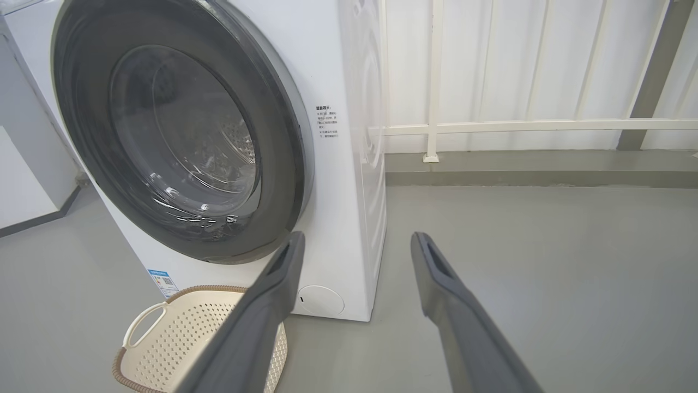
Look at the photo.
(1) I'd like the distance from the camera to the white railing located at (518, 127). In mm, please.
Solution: 1036 mm
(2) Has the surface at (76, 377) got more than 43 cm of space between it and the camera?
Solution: yes
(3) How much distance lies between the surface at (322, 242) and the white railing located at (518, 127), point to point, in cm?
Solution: 96.4 cm
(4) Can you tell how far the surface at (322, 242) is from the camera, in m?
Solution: 0.482 m
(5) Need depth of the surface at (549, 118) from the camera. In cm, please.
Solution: 103.3 cm
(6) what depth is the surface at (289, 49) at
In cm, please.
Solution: 33.9 cm
